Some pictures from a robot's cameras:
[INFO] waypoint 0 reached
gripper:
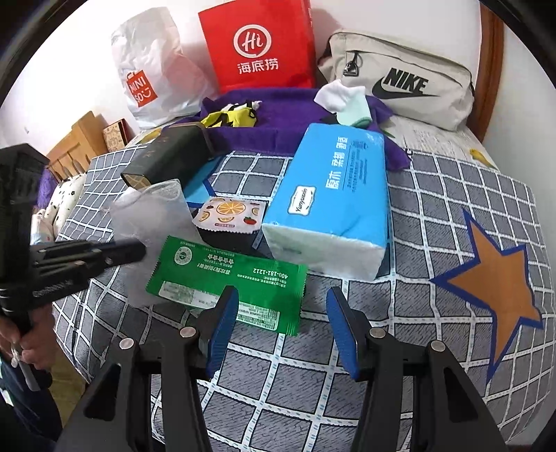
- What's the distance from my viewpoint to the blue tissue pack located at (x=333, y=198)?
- Roughly 14.8 cm
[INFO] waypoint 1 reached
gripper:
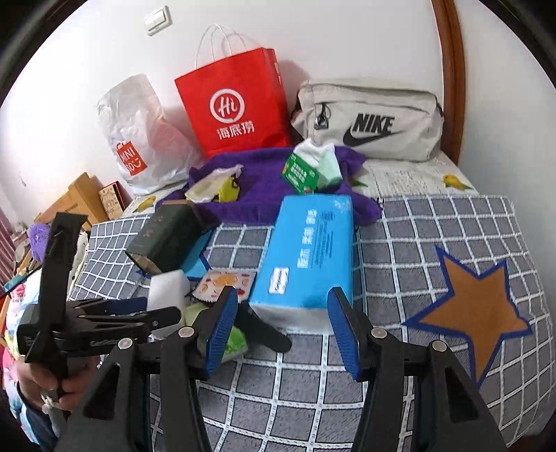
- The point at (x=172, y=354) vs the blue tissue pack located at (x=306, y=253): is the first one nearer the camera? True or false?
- True
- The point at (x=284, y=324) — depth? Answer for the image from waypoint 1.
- Roughly 19.8 cm
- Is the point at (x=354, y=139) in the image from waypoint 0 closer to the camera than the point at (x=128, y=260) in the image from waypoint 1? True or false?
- True
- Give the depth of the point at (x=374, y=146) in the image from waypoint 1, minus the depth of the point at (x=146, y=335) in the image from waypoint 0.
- 23.3 cm
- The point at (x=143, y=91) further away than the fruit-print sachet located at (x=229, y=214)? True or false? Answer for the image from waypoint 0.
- True
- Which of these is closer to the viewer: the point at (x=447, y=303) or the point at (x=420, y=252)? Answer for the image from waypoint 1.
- The point at (x=447, y=303)
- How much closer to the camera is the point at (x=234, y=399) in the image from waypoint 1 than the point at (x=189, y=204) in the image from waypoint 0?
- 8.4 cm
